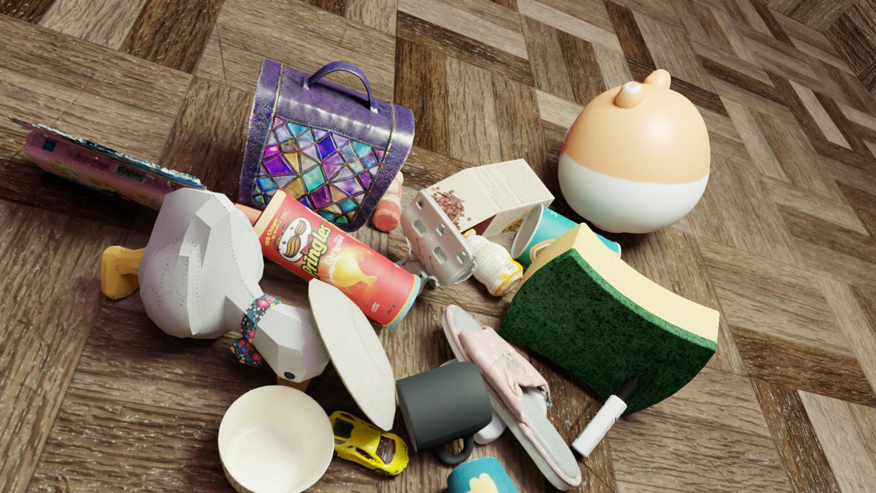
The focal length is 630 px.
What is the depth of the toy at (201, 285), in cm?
68.0
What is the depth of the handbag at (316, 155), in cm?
84.6
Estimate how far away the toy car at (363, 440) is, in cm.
71.1
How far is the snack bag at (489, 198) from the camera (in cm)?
103.8
